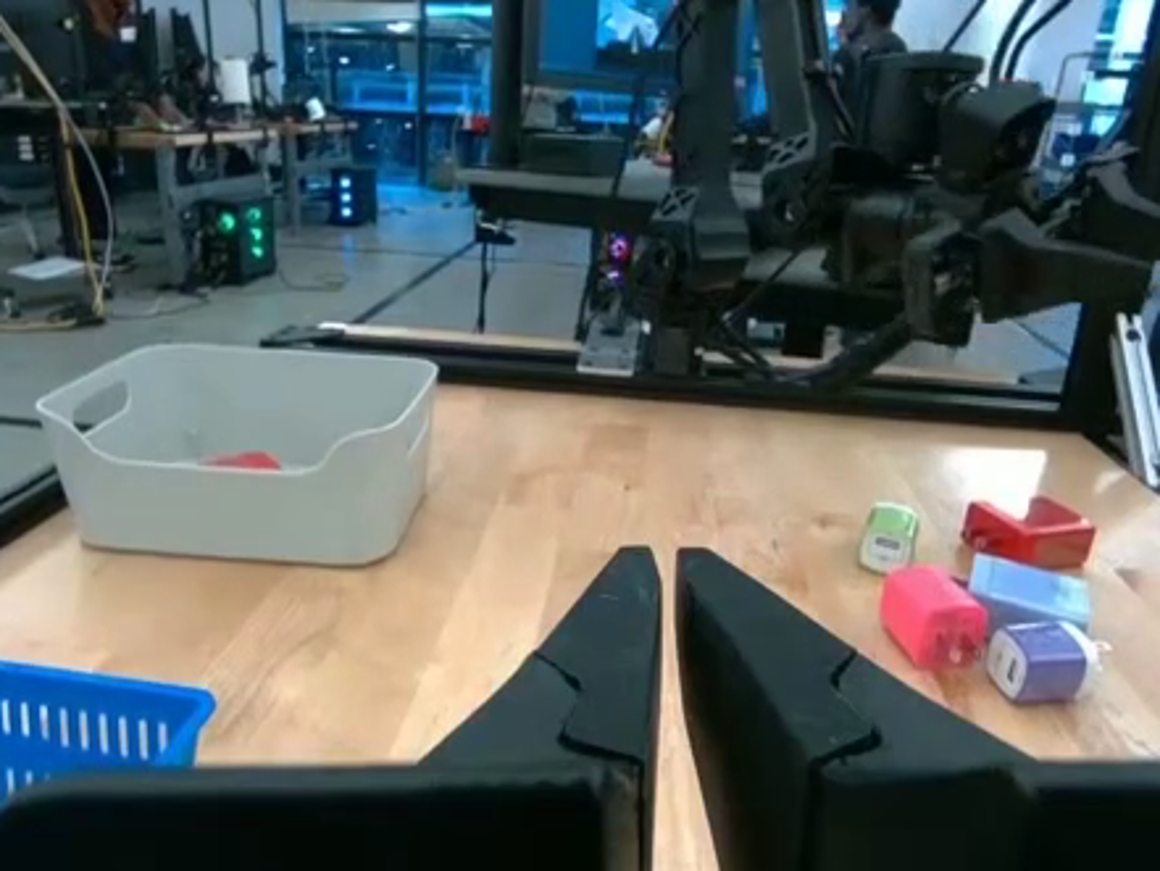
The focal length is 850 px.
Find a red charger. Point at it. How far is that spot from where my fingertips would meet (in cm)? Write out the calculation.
Where the fingertips would meet: at (662, 576), depth ≈ 11.0 cm
Red charger: at (929, 611), depth ≈ 41.8 cm
Forward = object depth − fingertip depth = 41.8 − 11.0 = 30.8 cm
Right of the fingertips ≈ 16.0 cm
Down from the fingertips ≈ 7.2 cm
Distance = √(forward² + right² + down²) = √(30.8² + 16.0² + 7.2²) = 35.4 cm
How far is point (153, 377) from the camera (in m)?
0.568
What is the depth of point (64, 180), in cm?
332.3
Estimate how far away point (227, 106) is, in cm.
362.4
